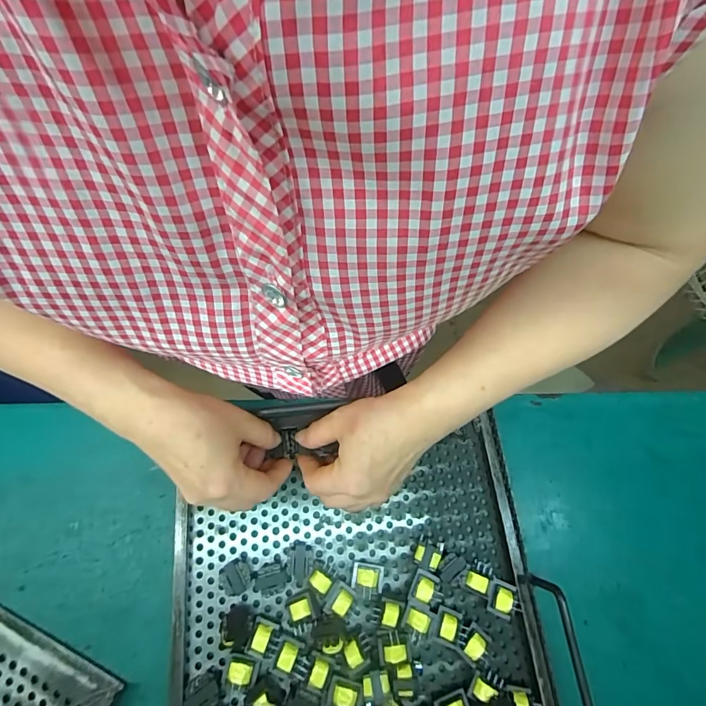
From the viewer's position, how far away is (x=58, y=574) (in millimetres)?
325

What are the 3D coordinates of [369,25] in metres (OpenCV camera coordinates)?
(0.004, -0.082, 0.101)

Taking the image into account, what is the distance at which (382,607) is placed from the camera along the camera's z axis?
310 mm

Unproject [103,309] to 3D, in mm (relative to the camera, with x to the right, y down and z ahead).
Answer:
(-110, -19, 178)

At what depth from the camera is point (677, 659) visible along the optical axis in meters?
0.338

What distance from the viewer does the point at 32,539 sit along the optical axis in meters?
0.333

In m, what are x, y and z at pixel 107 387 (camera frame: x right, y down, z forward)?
(-0.152, 0.021, 0.250)

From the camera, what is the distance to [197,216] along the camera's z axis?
0.141 meters

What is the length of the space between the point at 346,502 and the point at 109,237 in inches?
9.27

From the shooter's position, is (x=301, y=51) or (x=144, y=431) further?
(x=144, y=431)

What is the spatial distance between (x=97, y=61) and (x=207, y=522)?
319 mm

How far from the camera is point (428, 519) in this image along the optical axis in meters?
0.352

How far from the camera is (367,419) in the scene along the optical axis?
0.286 metres

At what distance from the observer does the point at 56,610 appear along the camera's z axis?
31.4 centimetres

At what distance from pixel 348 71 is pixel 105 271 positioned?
119mm

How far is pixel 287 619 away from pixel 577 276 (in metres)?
0.321

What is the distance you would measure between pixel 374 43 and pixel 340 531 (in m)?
0.330

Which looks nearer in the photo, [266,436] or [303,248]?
[303,248]

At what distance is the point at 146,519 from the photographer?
0.342 metres

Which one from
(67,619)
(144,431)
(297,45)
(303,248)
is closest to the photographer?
(297,45)

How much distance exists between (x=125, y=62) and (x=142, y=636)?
1.201 ft

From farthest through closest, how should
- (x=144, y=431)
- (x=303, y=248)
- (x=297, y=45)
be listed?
(x=144, y=431) > (x=303, y=248) > (x=297, y=45)
